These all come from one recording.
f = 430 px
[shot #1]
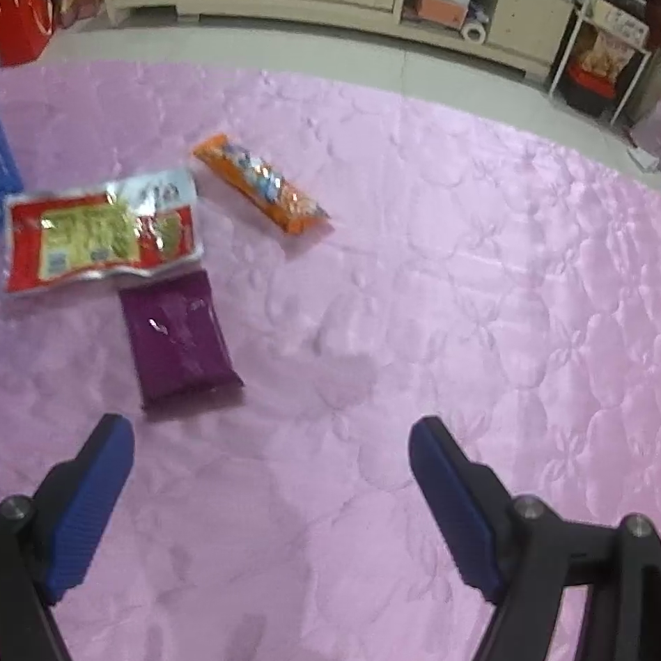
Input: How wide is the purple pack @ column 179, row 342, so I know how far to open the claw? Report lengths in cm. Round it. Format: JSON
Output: {"result_cm": 5}
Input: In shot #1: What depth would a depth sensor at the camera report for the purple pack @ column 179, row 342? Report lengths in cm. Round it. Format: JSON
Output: {"result_cm": 23}
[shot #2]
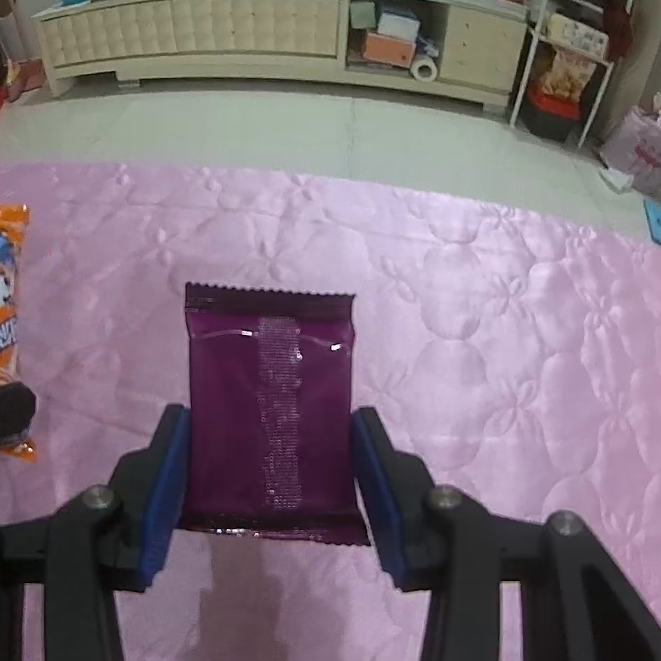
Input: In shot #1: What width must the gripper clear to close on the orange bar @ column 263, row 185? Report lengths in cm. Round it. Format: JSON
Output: {"result_cm": 3}
